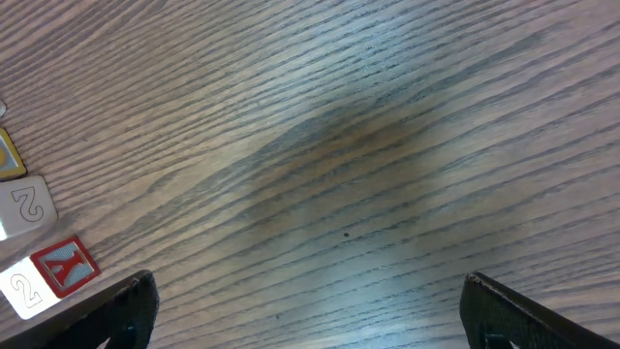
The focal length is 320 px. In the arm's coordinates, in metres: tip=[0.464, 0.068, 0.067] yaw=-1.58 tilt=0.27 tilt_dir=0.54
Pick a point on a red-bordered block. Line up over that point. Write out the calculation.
Red-bordered block: pixel (68, 268)
Going straight down, the gripper lands at: (327, 211)
Offset right in the picture ≈ -0.151 m
Offset up in the picture ≈ -0.039 m
Picture right, in the arm's axes = (cos(yaw), sin(yaw)) = (cos(-1.58), sin(-1.58)) = (-0.009, -1.000)
Picture up, in the arm's axes = (-sin(yaw), cos(yaw)) = (1.000, -0.009)
Move = offset right · picture right + offset up · picture up = -0.151 · (-0.009, -1.000) + (-0.039) · (1.000, -0.009) = (-0.038, 0.151) m
Goal = tip + move = (0.464, 0.068) + (-0.038, 0.151) = (0.426, 0.219) m
Length of the move = √((-0.038)² + 0.151²) = 0.156 m
Lined up to begin with (within 0.02 m)? 0.156 ≥ 0.02, so no
